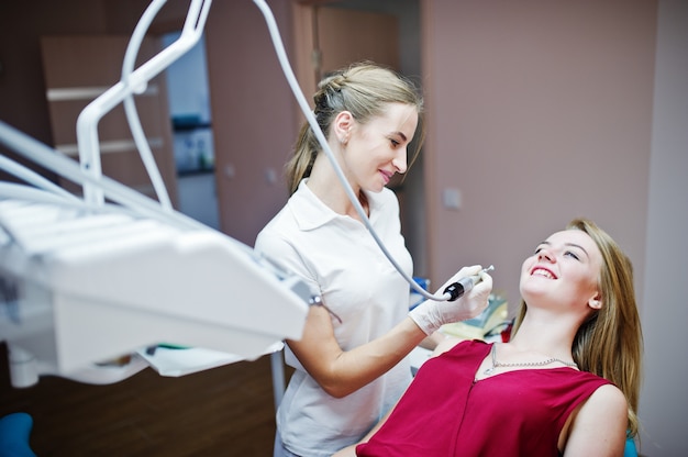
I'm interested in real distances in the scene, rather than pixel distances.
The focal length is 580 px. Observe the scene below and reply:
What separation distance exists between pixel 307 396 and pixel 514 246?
170 centimetres

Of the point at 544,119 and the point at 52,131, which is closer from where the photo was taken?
the point at 544,119

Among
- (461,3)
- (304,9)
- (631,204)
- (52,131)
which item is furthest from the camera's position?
(52,131)

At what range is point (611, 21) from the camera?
2246 millimetres

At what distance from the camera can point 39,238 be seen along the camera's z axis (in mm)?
442

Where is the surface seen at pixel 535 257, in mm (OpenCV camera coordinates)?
(468, 71, 1415)

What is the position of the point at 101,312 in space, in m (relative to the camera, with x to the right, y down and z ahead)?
(-0.17, 0.06, 0.41)

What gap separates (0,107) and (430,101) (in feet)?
11.9

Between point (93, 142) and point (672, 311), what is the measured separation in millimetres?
2198

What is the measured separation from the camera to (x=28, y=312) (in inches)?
17.2

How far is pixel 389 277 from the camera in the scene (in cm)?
125

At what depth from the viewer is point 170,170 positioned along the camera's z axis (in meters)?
4.86

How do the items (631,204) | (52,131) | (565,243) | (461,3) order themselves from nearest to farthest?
(565,243), (631,204), (461,3), (52,131)

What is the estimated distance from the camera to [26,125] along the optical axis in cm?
475

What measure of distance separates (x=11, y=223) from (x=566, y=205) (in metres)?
2.34

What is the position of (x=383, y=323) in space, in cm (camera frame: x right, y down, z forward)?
(9, 21, 128)

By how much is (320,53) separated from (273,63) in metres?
0.38

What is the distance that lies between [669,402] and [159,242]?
239cm

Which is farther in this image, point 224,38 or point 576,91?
point 224,38

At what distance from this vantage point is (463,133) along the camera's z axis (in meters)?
2.83

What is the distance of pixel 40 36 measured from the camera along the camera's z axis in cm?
465

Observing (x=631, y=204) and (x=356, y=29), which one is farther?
(x=356, y=29)

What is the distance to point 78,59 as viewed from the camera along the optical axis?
4.43 m
